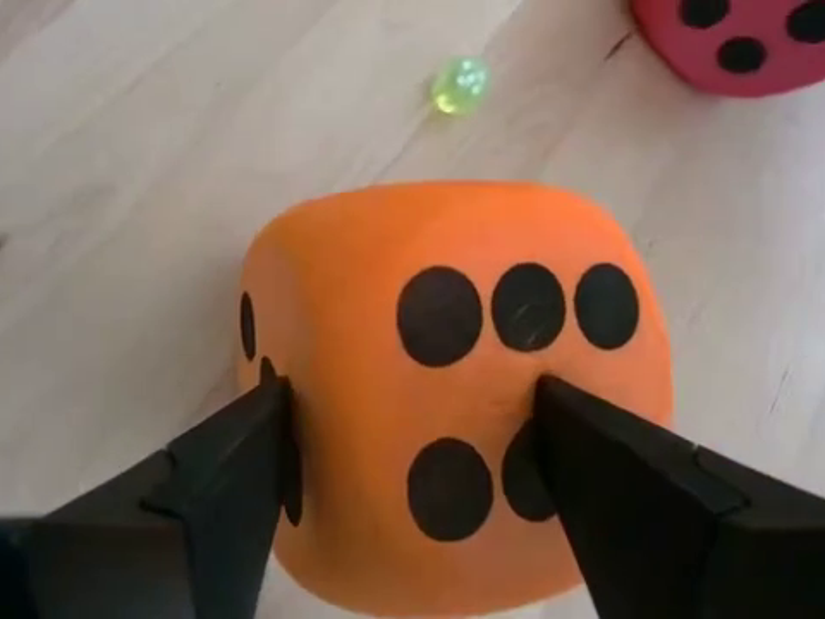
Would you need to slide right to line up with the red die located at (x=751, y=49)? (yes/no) Yes.
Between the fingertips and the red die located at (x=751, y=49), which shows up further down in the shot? The fingertips.
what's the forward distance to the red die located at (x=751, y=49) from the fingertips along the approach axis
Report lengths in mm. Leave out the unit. 126
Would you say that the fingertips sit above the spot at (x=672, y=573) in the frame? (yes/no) Yes.
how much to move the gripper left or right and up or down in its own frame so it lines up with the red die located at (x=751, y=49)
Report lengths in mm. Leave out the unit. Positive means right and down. [130, -73]
